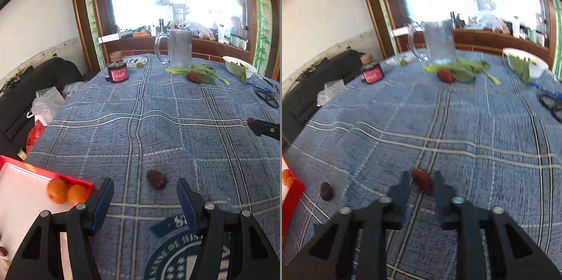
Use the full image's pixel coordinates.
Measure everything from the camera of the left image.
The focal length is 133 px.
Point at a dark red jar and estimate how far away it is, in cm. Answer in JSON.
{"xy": [117, 73], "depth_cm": 33.3}
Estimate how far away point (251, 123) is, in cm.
14.5
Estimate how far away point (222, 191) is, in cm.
13.8
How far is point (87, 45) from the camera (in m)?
0.983
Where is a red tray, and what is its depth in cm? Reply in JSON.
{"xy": [39, 170], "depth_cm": 14.6}
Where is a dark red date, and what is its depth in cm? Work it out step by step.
Location: (156, 179)
Edge pixels: (146, 174), (166, 185)
Apparent size = √((166 − 146)² + (185 − 174)²) = 23 px
Real size ≈ 2.7 cm
Distance from the camera = focal length × real size / apparent size = 133 × 2.7 / 23 = 15.6 cm
